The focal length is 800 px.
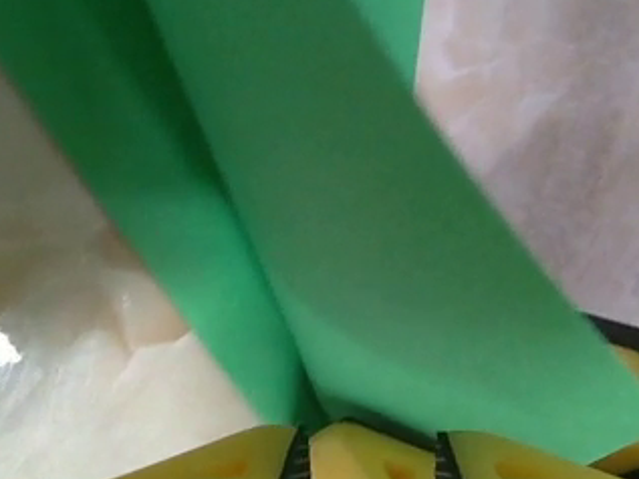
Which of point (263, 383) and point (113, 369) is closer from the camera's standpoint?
point (113, 369)

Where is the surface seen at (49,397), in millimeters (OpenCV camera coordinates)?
(-34, 20, 105)

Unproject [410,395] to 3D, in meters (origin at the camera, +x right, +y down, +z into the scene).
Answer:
(0.014, 0.023, 0.120)

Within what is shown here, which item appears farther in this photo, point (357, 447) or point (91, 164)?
point (357, 447)

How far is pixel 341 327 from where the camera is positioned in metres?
0.11

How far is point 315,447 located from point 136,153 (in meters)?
0.06

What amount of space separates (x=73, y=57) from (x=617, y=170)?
0.20 metres

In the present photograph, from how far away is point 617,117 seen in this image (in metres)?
0.23

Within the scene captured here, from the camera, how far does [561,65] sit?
18.7cm

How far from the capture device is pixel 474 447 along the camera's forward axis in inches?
3.35

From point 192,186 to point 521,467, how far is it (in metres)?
0.06

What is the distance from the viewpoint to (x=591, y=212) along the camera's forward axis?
24.3cm

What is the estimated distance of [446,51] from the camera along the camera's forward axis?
14.6cm

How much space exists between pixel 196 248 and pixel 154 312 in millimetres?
11

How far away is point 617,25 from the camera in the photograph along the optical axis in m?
0.21

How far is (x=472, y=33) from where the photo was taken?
0.496 ft

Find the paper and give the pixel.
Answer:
[321, 89]
